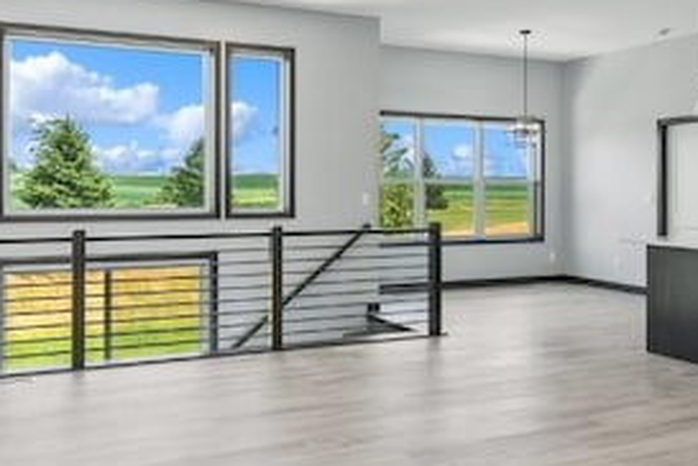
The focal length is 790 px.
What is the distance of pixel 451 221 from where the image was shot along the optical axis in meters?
10.7

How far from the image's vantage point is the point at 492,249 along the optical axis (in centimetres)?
1079

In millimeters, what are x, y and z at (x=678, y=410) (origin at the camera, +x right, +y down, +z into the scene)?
(1961, 1046, 4771)

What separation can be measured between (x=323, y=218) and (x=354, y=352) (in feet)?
7.04

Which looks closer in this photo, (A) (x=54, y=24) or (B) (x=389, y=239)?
(A) (x=54, y=24)

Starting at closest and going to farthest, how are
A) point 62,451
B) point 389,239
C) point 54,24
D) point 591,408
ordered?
point 62,451, point 591,408, point 54,24, point 389,239

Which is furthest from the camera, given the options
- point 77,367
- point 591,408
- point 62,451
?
point 77,367

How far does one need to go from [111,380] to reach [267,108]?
11.6ft

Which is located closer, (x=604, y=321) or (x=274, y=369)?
(x=274, y=369)

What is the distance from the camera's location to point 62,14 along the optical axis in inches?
275

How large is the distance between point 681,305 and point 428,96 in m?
4.98

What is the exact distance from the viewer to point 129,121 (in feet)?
25.0

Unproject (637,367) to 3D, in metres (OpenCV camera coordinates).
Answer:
(2.14, 0.98, 5.93)

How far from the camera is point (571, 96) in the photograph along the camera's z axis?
36.4 ft

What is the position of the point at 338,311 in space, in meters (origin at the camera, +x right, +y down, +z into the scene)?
(-0.11, 0.80, 8.31)

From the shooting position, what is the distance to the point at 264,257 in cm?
793

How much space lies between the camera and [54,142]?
7.20 meters

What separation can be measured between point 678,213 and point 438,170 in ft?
9.91

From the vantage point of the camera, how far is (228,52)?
303 inches

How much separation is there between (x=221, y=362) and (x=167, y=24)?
3.36m

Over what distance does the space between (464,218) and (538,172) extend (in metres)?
1.41

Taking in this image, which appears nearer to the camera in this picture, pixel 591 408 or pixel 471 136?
pixel 591 408

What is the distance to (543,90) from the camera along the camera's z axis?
1113 cm
